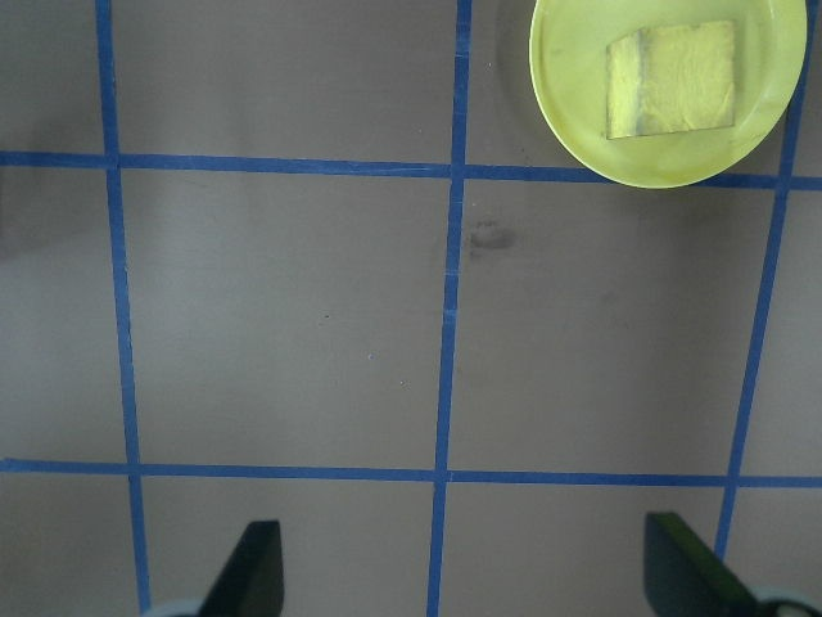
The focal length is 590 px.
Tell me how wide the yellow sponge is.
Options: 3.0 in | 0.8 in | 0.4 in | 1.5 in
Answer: 3.0 in
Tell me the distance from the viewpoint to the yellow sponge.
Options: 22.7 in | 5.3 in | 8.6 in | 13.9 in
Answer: 13.9 in
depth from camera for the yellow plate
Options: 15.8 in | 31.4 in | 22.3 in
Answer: 15.8 in
